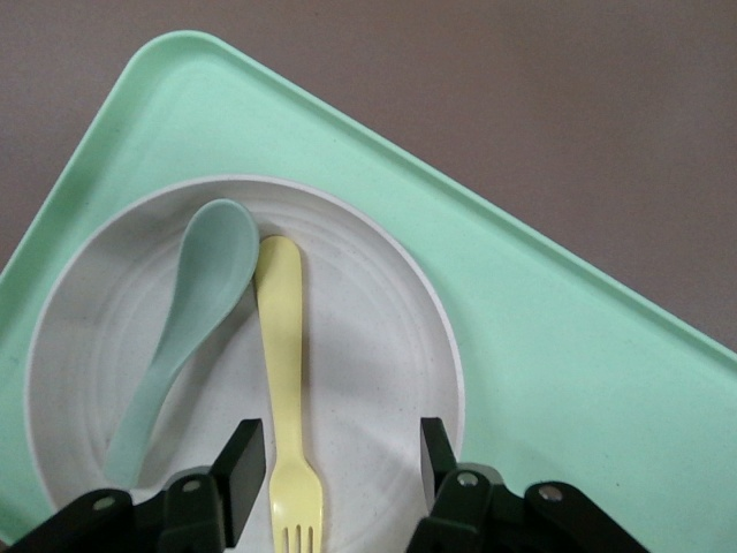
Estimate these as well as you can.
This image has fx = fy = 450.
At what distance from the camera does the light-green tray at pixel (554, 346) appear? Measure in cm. Looks like 20.9 cm.
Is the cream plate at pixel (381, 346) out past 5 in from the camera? Yes
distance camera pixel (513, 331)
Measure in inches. Roughly 8.3 in.
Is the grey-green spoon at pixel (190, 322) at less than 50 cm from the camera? Yes
